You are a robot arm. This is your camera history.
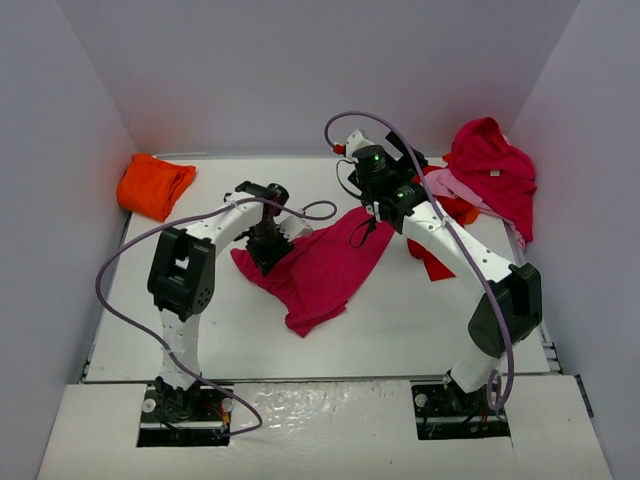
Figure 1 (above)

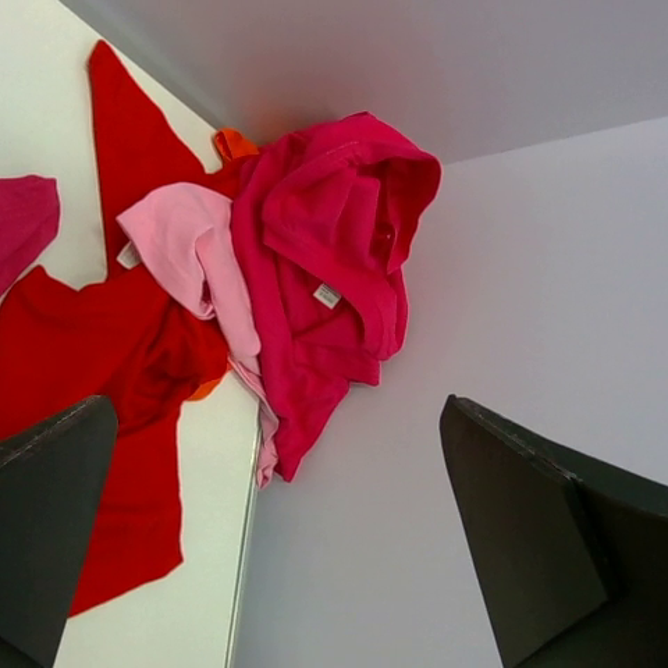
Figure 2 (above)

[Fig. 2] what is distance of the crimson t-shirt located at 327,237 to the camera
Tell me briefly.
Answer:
The camera sees the crimson t-shirt located at 327,237 at a depth of 48.8 cm.
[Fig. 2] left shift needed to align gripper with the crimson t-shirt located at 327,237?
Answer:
No.
